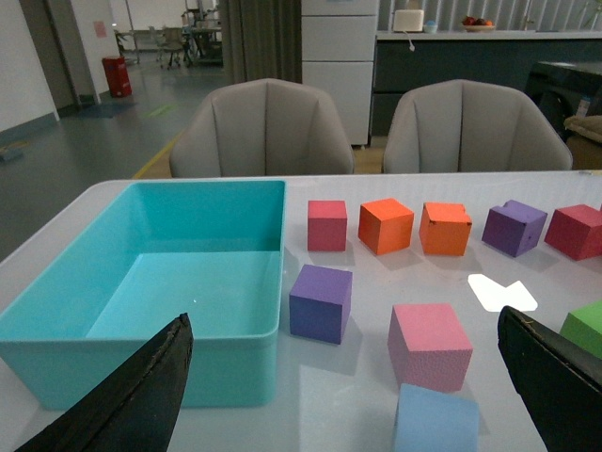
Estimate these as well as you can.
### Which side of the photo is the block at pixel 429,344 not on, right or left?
left

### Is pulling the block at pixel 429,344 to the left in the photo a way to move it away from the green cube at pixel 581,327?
yes

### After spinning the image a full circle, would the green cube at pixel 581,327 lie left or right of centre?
right

